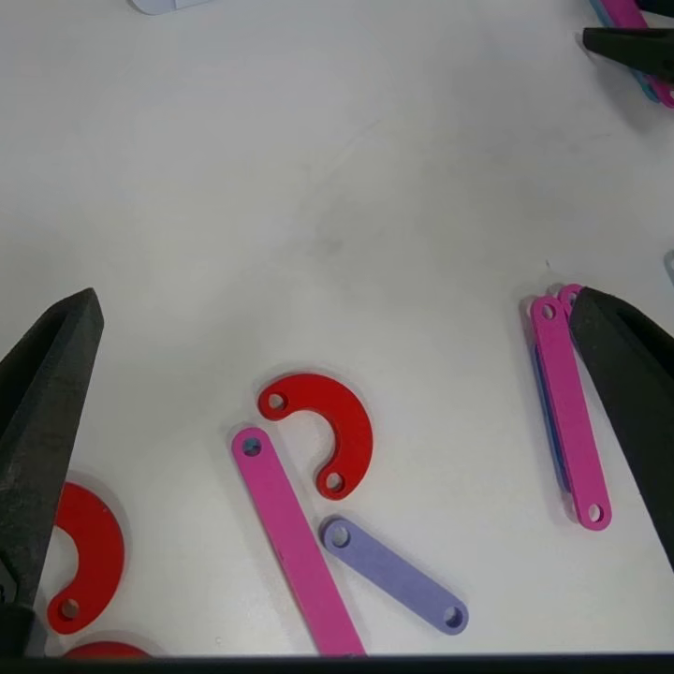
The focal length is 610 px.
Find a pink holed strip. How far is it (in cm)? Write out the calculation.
Position in the image: (549, 310)
Edge pixels: (554, 298), (587, 528)
Apparent size = sqrt((587 - 554)**2 + (528 - 298)**2) = 232 px
True size ~ 12.7 cm
Depth = focal length * true size / apparent size = 610 * 12.7 / 232 = 33.4 cm
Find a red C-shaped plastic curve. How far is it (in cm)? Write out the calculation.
Position in the image: (87, 520)
Edge pixels: (81, 628), (93, 494)
Apparent size = sqrt((93 - 81)**2 + (628 - 494)**2) = 135 px
True size ~ 5.9 cm
Depth = focal length * true size / apparent size = 610 * 5.9 / 135 = 26.7 cm
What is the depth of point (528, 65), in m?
0.39
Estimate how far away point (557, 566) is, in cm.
32.4
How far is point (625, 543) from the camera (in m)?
0.33
